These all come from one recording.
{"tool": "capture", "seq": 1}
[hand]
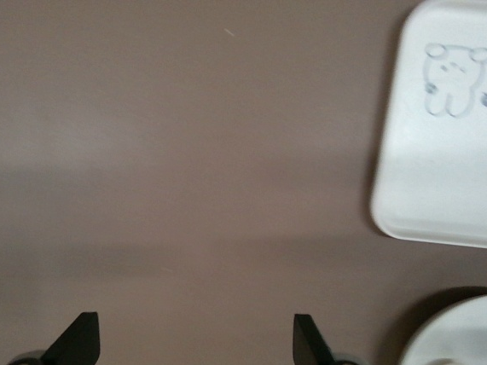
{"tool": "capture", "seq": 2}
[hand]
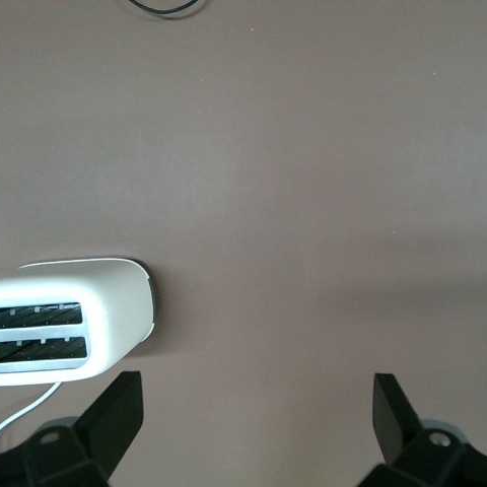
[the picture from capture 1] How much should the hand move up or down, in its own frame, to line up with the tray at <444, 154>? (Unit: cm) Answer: 10.0 cm up.
